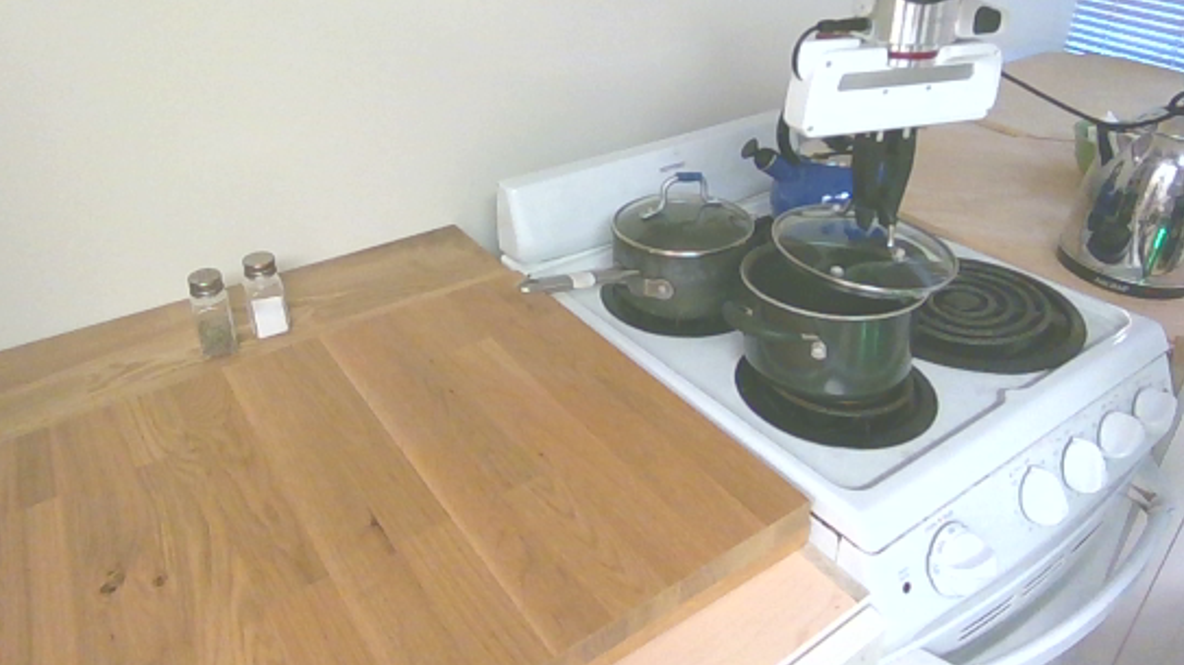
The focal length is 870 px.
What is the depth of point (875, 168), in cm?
77.2
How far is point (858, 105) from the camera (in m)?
0.735
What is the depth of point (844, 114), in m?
0.735
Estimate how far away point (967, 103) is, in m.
0.766
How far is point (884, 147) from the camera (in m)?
0.767
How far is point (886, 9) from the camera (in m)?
0.703
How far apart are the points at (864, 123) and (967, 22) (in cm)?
11.1
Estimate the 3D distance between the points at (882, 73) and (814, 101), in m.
0.067
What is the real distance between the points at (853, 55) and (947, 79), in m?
0.103
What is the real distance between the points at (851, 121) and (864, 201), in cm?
9.5
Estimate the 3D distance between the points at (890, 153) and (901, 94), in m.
0.059
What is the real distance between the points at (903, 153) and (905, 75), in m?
0.074
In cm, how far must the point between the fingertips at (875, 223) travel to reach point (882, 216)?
1.0
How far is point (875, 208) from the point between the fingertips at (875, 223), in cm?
2.6
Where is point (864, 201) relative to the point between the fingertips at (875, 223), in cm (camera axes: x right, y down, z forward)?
-1.5, -2.0, -1.2
